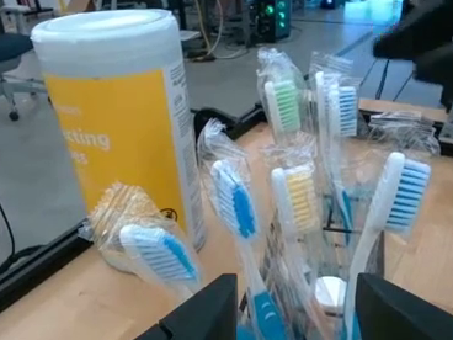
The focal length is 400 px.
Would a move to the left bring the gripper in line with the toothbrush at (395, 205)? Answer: No
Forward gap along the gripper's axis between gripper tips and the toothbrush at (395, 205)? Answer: Roughly 4.4 centimeters.
